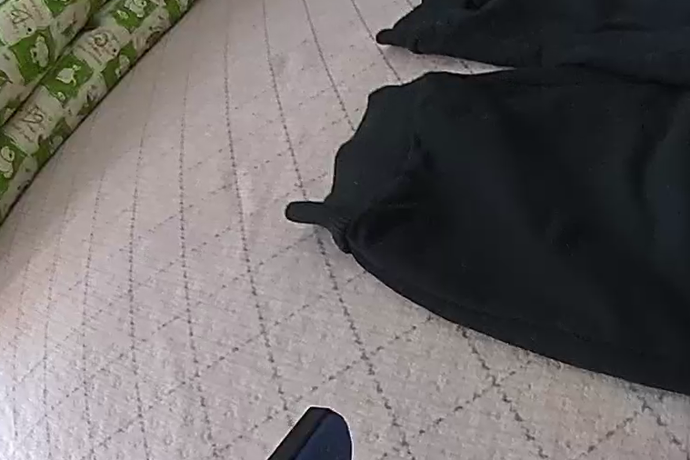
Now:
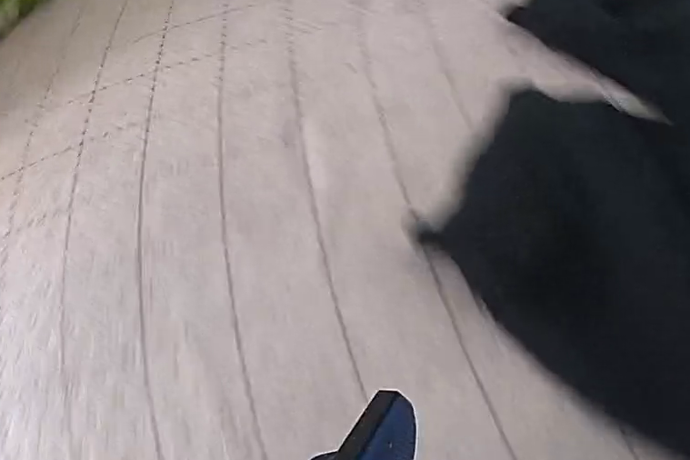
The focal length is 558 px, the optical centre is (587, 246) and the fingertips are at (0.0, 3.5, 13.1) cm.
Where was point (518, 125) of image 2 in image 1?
[376, 115]
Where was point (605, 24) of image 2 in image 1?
[457, 16]
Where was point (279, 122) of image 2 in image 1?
[220, 176]
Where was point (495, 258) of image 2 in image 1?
[350, 215]
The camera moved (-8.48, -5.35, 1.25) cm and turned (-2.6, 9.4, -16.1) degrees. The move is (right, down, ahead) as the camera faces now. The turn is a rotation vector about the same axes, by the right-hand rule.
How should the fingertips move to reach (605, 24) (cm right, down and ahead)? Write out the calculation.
In image 1: (457, 16)
Lens distortion: large, but it mostly cancels out here
Corrected for the turn = (457, 16) rotated by (2.6, -9.4, 16.1) degrees = (432, -67)
Parallax in x = 432 - 605 = -173 px
Pixels from centre = 432 - 587 = -155 px
Depth = (focal length * move right - pixels from centre * move ahead) / parallax = (558 * (-8.48) - (-155) * 1.25) / (-173) = (-4731.84 - (-193.75)) / (-173) = -4538.09 / (-173) = 26.2 cm
Right of the camera ≈ 0.9 cm
Down from the camera ≈ -11.0 cm
From the fingertips = (right, down, depth) - fingertips = (0.9, -11.0, 26.2) - (0.0, 3.5, 13.1) = (0.9, -14.5, 13.1) cm
Between the fingers? no
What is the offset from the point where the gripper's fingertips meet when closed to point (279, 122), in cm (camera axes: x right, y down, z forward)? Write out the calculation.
In image 1: (220, 176)
Lens distortion: too large to triangulate
Estimated depth ≈ 19.2 cm
Right of the camera ≈ -12.1 cm
Down from the camera ≈ -4.9 cm
From the fingertips = (right, down, depth) - fingertips = (-12.1, -4.9, 19.2) - (0.0, 3.5, 13.1) = (-12.1, -8.4, 6.1) cm
Between the fingers? no
